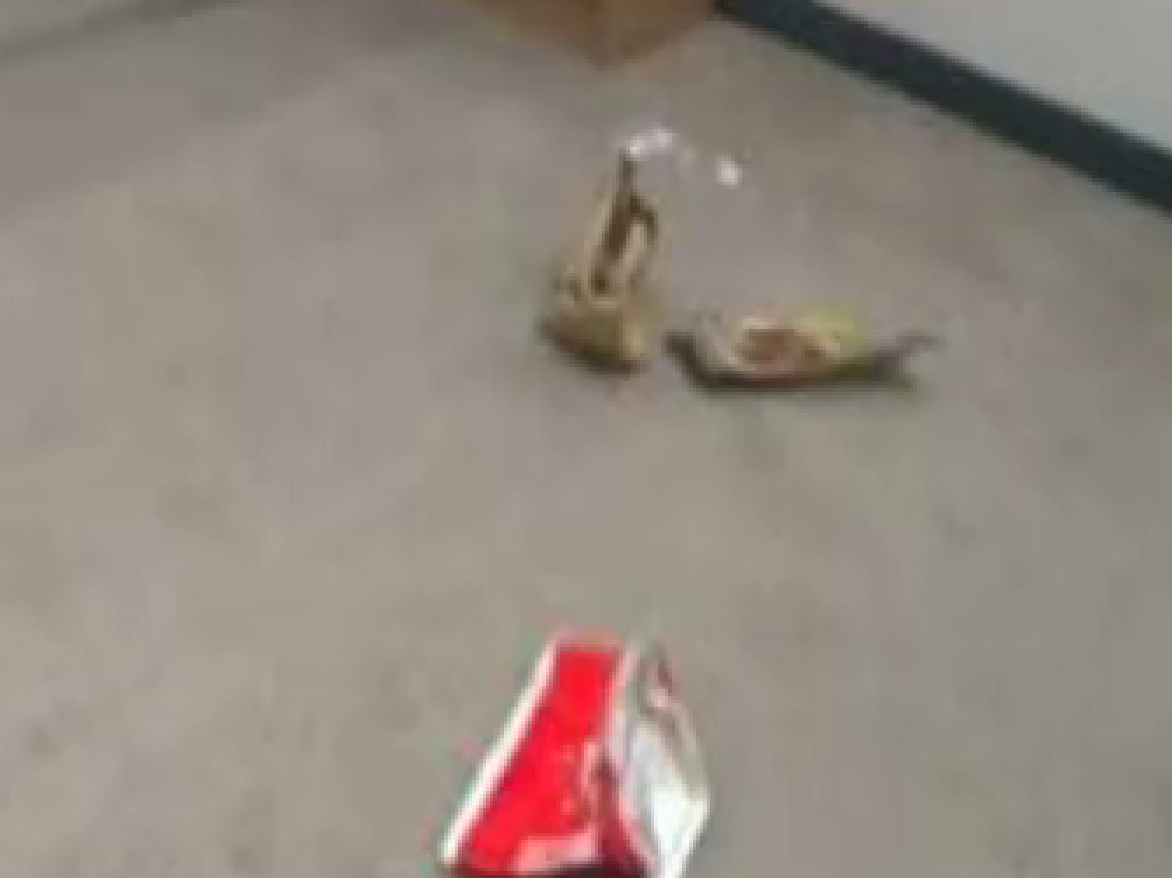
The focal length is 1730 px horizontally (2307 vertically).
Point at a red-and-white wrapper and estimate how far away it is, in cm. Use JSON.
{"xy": [589, 785], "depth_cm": 78.4}
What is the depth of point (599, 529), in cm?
101.1
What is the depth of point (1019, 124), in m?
1.85
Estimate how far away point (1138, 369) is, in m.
1.42
